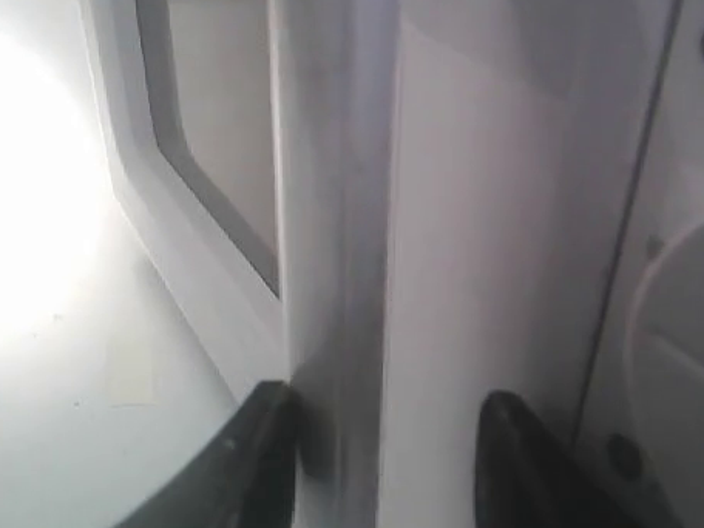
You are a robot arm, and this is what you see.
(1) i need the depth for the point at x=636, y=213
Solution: 3.2 inches
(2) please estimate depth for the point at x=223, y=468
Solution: 3.6 inches
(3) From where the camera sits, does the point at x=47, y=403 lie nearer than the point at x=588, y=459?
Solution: No
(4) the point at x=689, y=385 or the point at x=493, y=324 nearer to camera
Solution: The point at x=689, y=385
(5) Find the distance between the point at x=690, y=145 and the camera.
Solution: 2.9 inches
